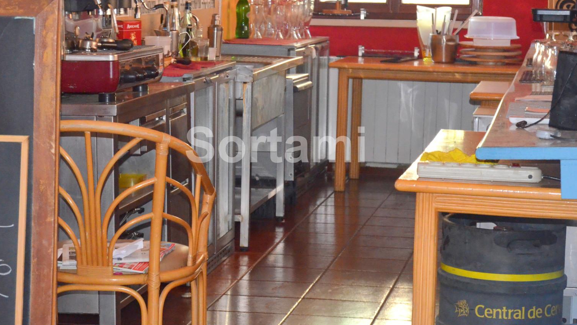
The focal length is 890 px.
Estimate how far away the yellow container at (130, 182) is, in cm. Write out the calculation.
Endpoints: (118, 178), (146, 178)
Physical span ~ 11.0 cm
Apparent span = 146 - 118 = 28 px
Distance from the camera = focal length * physical span / apparent span = 890 * 11.0 / 28 = 349.6 cm
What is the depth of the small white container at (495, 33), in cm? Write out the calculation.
Endpoints: (466, 35), (519, 37)
Physical span ~ 37.6 cm
Apparent span = sqrt((519 - 466)**2 + (37 - 35)**2) = 53 px
Distance from the camera = focal length * physical span / apparent span = 890 * 37.6 / 53 = 631.4 cm
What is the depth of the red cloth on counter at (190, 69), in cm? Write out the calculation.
Endpoints: (163, 69), (223, 64)
Physical span ~ 28.1 cm
Apparent span = sqrt((223 - 163)**2 + (69 - 64)**2) = 60 px
Distance from the camera = focal length * physical span / apparent span = 890 * 28.1 / 60 = 416.8 cm
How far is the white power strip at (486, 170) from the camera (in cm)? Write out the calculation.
Endpoints: (416, 169), (542, 174)
Physical span ~ 35.3 cm
Apparent span = sqrt((542 - 416)**2 + (174 - 169)**2) = 126 px
Distance from the camera = focal length * physical span / apparent span = 890 * 35.3 / 126 = 249.3 cm
